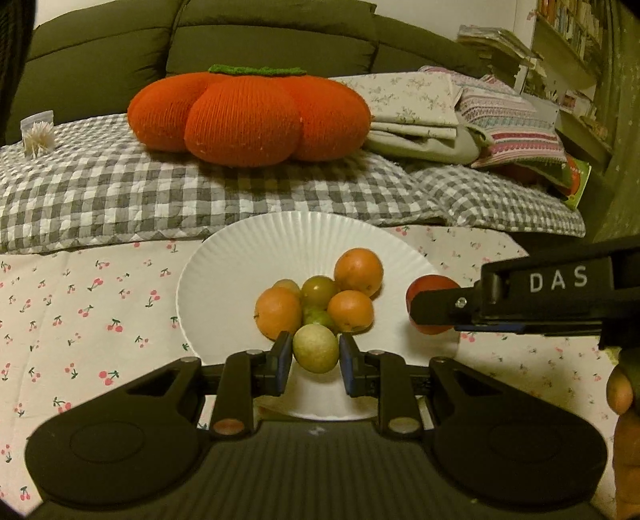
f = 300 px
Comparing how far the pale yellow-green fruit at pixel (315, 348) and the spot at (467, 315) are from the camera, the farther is the pale yellow-green fruit at pixel (315, 348).
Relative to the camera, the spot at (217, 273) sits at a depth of 22.6 centimeters.
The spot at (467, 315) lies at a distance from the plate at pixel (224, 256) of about 18.9 centimeters.
